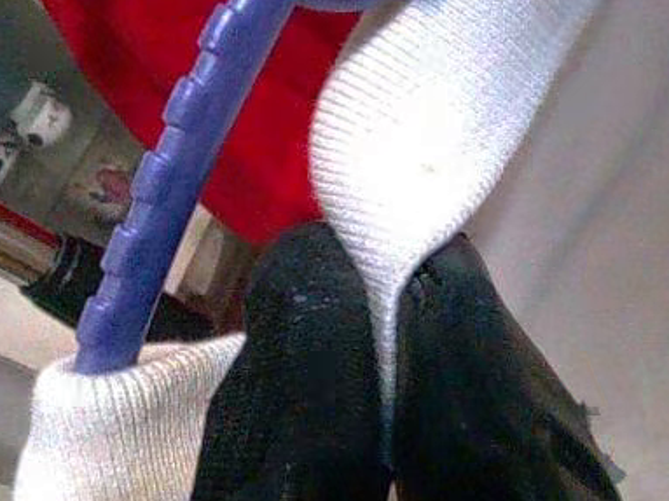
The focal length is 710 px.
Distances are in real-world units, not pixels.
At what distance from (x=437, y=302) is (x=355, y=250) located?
0.01 m

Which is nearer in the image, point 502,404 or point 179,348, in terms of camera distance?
point 502,404

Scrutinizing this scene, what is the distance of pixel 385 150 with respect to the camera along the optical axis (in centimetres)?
7.9

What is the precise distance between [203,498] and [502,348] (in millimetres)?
30

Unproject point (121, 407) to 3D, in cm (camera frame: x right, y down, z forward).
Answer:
(-2.5, 1.8, 8.3)

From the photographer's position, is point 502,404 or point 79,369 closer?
point 502,404

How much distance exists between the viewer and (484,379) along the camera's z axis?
0.205 feet

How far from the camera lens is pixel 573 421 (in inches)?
2.60

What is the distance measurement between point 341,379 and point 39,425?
1.66 inches

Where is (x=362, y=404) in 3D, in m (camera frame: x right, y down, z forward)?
(0.003, 0.014, 0.064)

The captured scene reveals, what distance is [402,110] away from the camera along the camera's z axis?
7.9 centimetres

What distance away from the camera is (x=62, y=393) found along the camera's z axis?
0.08 m

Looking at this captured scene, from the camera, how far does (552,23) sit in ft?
0.28

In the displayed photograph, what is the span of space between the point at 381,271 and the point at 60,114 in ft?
2.76

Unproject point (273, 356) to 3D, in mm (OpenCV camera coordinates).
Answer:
(-6, 10, 67)

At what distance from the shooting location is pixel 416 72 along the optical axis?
80 mm

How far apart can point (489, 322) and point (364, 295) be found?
13 mm

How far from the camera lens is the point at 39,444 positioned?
3.35 inches

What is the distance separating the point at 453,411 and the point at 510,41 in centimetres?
4.5

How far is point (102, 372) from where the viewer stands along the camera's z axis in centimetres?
8.4

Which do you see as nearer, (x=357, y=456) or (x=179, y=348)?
(x=357, y=456)
